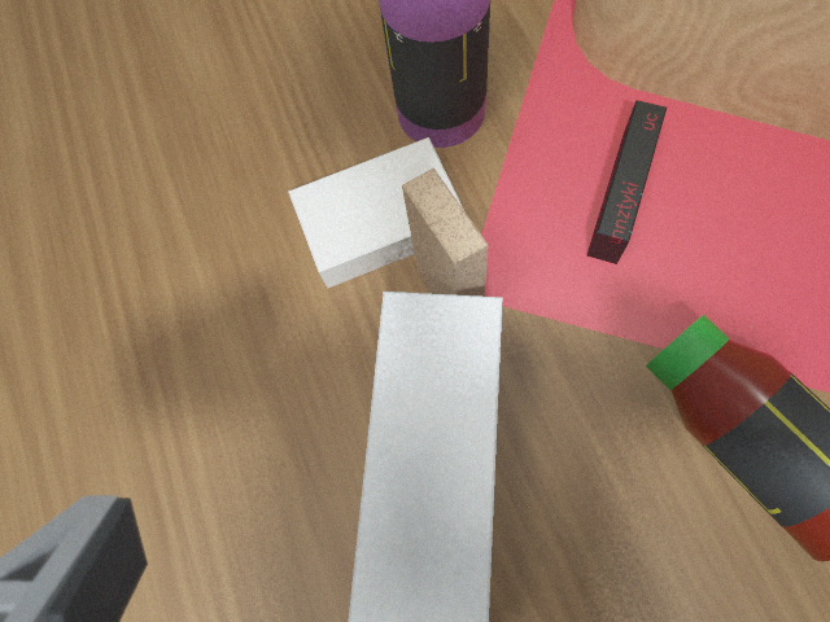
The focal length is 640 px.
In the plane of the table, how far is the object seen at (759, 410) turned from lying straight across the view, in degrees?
51
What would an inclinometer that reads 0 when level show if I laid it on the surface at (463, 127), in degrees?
89
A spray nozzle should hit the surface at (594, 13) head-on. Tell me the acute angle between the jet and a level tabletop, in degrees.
0
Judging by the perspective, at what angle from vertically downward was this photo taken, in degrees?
20
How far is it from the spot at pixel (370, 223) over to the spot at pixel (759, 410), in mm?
169
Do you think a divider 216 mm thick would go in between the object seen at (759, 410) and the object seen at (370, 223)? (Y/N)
N.
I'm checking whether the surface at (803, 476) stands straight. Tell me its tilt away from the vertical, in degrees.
60
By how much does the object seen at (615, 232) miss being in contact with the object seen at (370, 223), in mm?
56
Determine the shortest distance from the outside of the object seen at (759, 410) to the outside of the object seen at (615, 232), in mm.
41
